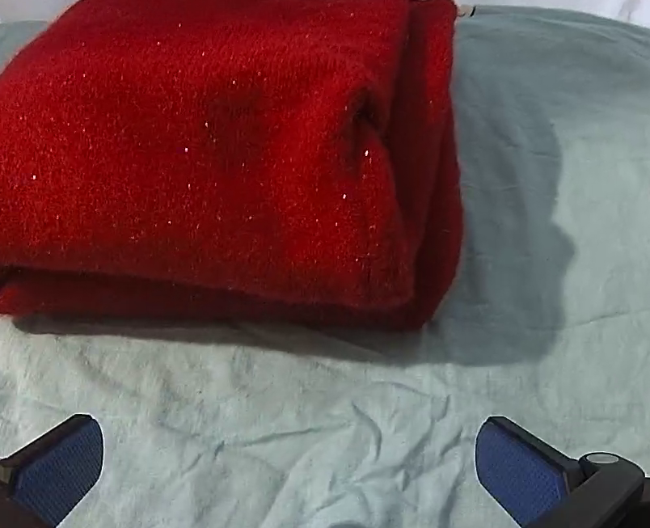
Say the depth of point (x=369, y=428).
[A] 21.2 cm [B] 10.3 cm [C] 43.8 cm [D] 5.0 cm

[A]

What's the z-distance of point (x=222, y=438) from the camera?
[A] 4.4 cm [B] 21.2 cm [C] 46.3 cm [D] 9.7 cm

[B]

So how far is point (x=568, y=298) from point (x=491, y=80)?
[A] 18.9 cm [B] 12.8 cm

[A]

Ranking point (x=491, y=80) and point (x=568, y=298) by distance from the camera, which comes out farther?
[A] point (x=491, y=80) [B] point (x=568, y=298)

[A]

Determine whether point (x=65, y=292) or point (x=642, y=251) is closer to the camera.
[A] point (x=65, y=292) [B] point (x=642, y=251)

[A]

